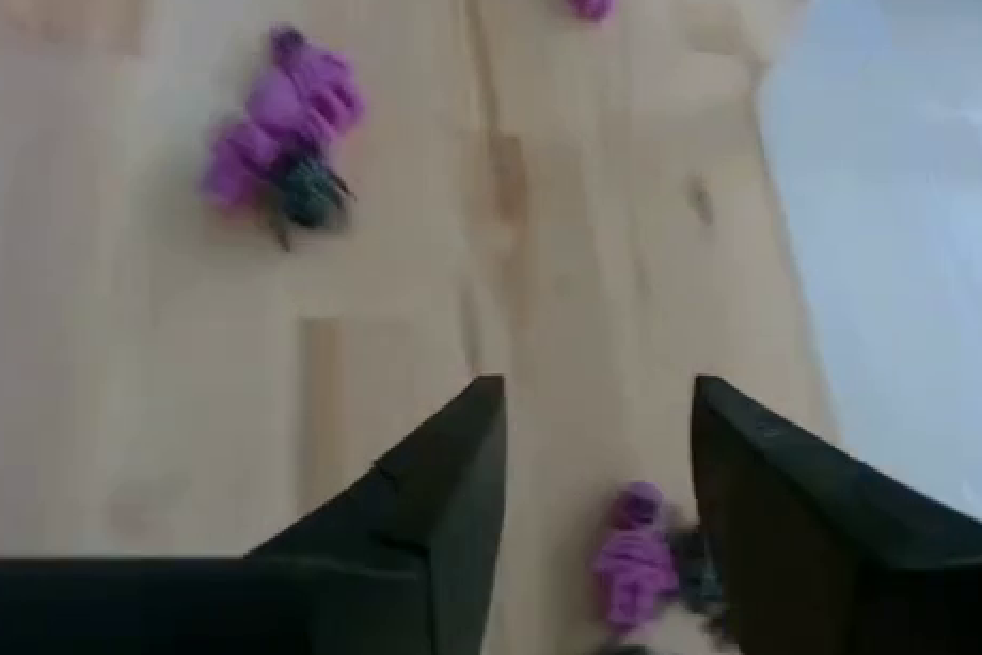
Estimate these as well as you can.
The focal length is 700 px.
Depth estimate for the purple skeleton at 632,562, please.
169 millimetres.
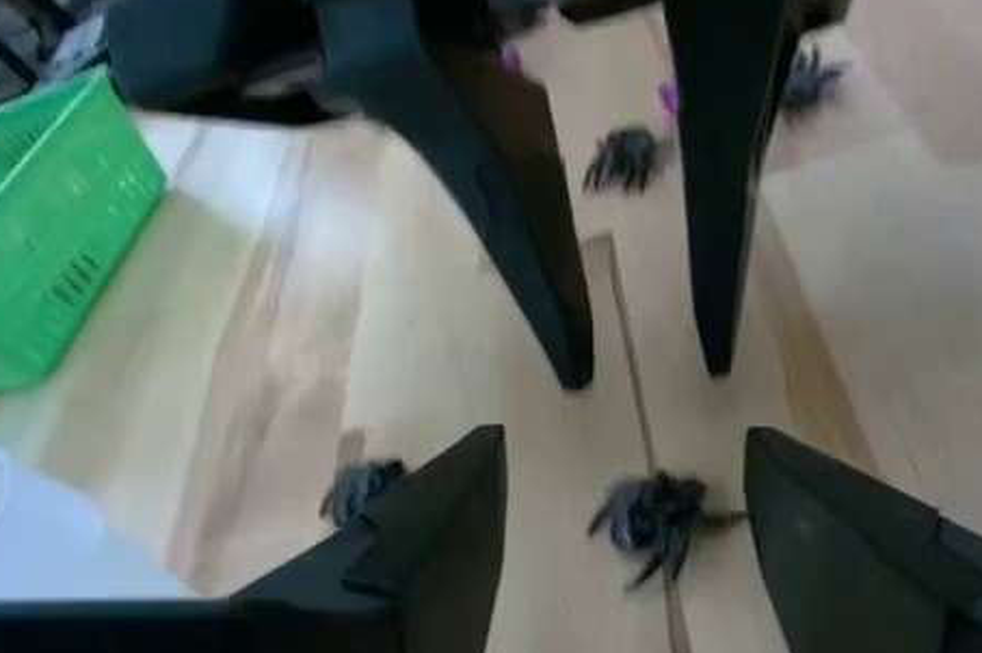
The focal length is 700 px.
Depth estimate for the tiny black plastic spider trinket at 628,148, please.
225 millimetres.
